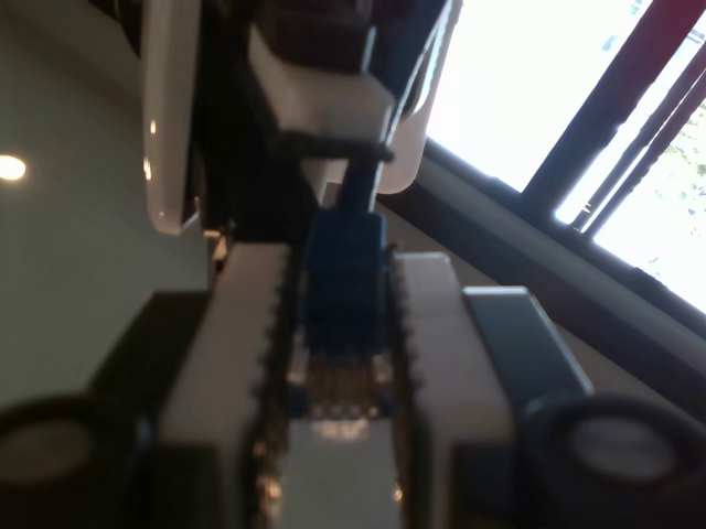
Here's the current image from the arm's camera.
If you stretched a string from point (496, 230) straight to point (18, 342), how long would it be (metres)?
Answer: They're about 1.664 m apart.
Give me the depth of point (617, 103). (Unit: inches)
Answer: Close to 102.1 in.
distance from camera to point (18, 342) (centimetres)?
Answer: The depth is 207.1 cm.
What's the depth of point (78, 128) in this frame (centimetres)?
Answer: That's 235.9 cm.
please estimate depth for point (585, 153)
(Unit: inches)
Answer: Point (585, 153) sits about 101.9 in away.
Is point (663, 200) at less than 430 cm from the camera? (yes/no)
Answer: Yes
